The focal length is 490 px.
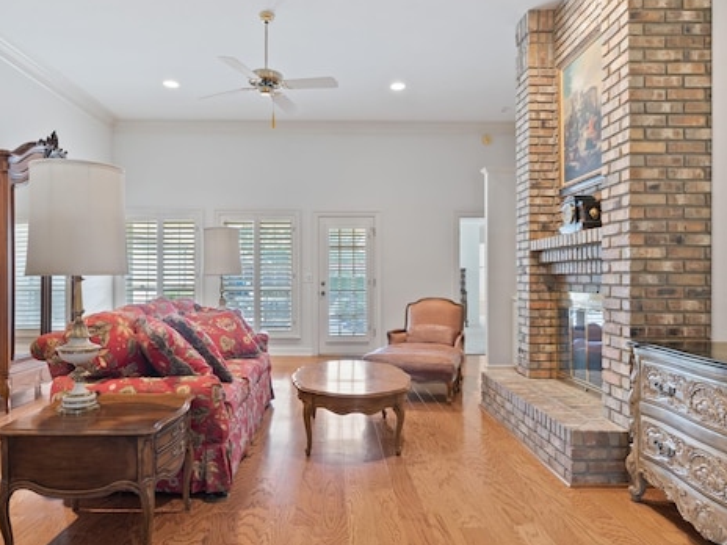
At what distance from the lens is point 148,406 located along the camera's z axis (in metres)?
2.06

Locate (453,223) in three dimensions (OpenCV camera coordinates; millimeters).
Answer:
(1279, -704, 7096)

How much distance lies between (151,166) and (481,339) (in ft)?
19.4

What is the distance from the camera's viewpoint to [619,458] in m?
2.70

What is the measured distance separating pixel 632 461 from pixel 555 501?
1.47ft

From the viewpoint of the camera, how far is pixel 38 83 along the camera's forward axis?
5152mm

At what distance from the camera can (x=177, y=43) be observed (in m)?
4.54

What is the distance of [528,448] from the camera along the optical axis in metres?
3.21

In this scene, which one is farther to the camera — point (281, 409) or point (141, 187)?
point (141, 187)

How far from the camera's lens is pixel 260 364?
382 centimetres

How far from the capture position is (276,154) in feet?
22.8

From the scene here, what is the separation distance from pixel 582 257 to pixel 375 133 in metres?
4.32

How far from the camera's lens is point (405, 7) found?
4045mm

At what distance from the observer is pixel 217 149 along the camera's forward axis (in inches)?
272

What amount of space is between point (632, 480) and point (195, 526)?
218 cm

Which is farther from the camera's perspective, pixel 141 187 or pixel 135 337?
pixel 141 187

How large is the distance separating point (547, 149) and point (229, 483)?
3381 millimetres

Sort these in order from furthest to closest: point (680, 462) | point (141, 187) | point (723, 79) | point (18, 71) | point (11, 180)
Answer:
point (141, 187), point (18, 71), point (11, 180), point (723, 79), point (680, 462)

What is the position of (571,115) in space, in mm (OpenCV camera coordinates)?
(1565, -1192, 3806)

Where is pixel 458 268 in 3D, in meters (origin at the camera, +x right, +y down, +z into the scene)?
(1.34, -0.05, 7.05)

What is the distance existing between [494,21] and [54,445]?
14.5 ft

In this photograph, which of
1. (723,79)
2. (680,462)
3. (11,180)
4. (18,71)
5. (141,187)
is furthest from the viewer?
(141,187)
